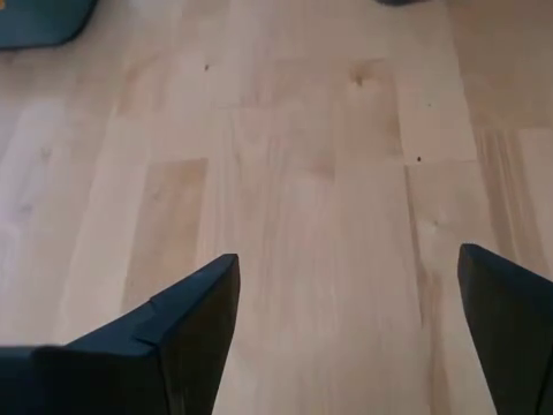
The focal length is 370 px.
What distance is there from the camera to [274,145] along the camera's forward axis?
0.250 meters

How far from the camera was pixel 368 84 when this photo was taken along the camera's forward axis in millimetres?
254

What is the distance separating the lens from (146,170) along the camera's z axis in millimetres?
267

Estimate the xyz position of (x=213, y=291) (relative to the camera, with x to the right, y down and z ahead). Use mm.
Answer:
(-14, 19, 84)

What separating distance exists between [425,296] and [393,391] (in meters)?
0.049

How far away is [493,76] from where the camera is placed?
0.233 meters

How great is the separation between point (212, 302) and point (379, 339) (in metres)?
0.131

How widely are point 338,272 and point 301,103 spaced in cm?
12.3

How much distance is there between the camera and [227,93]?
0.279 m

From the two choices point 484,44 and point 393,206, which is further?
point 484,44

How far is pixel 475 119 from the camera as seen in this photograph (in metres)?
0.224

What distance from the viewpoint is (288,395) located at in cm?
18.5

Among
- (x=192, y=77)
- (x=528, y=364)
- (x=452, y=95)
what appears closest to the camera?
(x=528, y=364)

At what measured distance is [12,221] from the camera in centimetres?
27.6

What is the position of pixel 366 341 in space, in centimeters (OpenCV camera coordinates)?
(4.6, 6.8, 18.7)

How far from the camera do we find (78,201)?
269 millimetres

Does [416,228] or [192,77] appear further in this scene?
[192,77]

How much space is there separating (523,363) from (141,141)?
0.880 feet

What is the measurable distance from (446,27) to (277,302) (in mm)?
223

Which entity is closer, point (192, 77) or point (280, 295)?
point (280, 295)

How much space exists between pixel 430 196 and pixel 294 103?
0.371ft

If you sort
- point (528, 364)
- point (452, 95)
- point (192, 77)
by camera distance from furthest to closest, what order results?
point (192, 77)
point (452, 95)
point (528, 364)

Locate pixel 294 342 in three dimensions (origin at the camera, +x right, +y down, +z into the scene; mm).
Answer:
(10, 71, 195)
